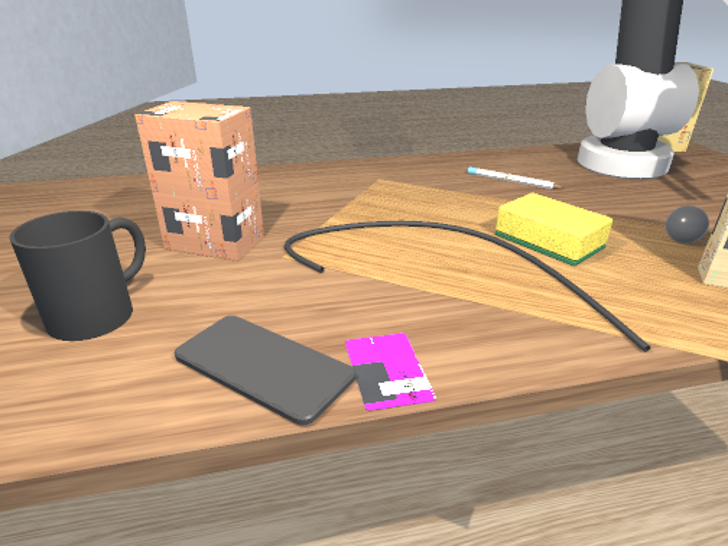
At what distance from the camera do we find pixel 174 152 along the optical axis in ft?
1.730

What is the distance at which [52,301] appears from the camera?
1.390 ft

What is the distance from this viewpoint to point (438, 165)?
2.812 ft

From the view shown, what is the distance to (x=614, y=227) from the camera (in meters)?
0.652

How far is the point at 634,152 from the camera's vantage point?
2.643ft

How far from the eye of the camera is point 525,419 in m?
1.339

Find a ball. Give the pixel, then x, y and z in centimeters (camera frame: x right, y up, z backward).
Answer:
(686,224), at (36.0, 5.3, -59.0)

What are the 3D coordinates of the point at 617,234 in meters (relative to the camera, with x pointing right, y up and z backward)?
(0.304, 0.045, -0.634)

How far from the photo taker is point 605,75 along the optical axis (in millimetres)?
796

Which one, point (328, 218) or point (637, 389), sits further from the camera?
point (328, 218)

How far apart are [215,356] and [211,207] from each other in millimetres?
192

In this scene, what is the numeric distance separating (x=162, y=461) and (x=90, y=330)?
16.2 cm

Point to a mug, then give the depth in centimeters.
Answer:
(77, 272), 41.8 centimeters

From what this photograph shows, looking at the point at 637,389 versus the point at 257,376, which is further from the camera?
the point at 637,389

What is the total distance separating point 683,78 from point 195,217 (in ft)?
2.309

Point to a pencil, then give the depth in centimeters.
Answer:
(514,178), 78.4 centimeters

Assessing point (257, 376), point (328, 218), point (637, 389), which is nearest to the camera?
point (257, 376)

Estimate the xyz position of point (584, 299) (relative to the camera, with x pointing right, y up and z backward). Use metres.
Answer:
(0.211, -0.026, -0.501)

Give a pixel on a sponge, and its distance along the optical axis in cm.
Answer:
(553, 228), 56.7 cm

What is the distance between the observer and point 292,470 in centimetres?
119.2

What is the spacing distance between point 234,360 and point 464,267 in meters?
0.268
